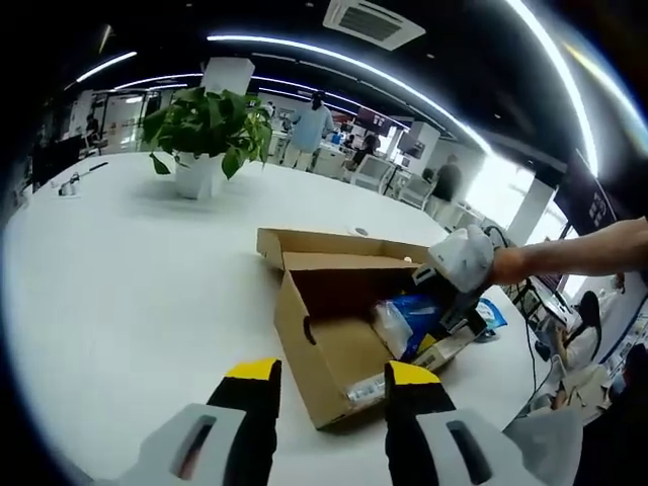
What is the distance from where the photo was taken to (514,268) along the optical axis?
210mm

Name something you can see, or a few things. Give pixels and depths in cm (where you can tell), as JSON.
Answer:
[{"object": "potted plant", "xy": [208, 138], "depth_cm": 32.8}, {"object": "white table", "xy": [133, 273]}, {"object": "open cardboard shoe box", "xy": [334, 334], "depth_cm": 28.3}]

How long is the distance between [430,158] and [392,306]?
6.299 m

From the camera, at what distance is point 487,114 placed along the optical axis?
248.9 cm

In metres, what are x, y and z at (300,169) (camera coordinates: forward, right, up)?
(2.642, -0.446, 1.264)

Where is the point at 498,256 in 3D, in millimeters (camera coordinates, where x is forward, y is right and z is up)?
(222, 220, 10)

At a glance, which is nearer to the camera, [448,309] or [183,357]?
[183,357]

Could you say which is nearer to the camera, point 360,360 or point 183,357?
point 183,357

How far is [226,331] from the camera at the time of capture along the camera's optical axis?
9.03 inches

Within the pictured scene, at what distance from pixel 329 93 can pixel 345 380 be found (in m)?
6.373

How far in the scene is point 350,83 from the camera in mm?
3761

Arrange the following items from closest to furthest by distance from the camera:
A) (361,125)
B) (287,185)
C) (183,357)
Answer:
(183,357), (287,185), (361,125)

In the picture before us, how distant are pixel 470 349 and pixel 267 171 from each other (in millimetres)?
915

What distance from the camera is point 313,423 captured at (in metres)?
0.174

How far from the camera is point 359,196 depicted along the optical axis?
0.932 m

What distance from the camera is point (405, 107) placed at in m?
4.093

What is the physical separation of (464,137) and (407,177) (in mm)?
2951

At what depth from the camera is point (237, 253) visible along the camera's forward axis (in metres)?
0.351
